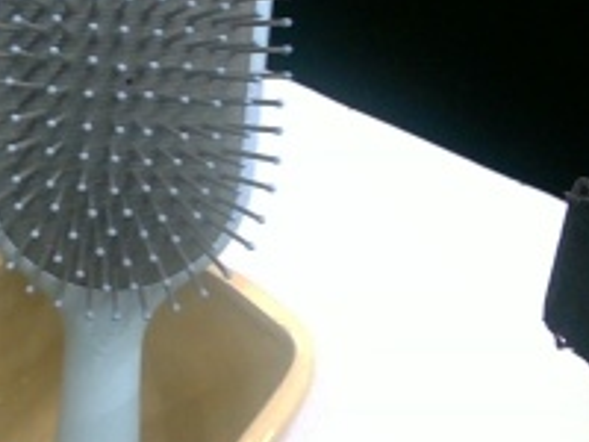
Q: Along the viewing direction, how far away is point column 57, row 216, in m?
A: 0.140 m
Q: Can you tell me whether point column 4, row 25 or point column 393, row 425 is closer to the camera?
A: Point column 4, row 25
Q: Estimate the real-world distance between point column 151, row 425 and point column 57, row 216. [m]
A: 0.112 m
